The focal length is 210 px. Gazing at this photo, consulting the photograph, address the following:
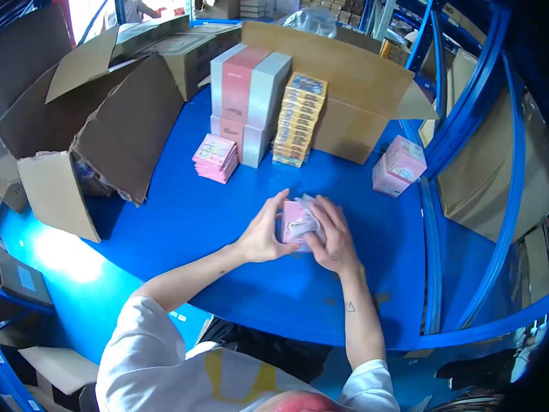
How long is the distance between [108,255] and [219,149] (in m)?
0.374

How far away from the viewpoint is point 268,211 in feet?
1.259

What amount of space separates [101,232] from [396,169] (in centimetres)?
75.0

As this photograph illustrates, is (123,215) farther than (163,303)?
Yes

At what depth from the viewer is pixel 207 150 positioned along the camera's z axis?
0.457 metres

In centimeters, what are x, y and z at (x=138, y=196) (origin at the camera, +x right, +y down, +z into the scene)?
(-32.2, -2.0, 42.8)

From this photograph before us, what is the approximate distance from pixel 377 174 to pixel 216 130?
45.9cm

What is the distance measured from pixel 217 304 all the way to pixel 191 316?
1068mm

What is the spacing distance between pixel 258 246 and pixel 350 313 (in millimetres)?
223

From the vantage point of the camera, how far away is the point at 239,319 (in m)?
0.365

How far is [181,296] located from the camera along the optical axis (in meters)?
0.337

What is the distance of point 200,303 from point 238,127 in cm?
38.1

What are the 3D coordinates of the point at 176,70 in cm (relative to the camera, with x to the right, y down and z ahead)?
(-31.8, -45.5, 54.2)

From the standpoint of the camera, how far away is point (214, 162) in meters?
0.453

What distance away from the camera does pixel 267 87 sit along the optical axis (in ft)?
1.115

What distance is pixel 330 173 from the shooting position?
591 mm

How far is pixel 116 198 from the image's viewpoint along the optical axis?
0.402 m

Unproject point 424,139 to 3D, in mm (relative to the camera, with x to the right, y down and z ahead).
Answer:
(699, -288, 749)

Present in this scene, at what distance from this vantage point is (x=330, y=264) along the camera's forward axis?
14.42 inches
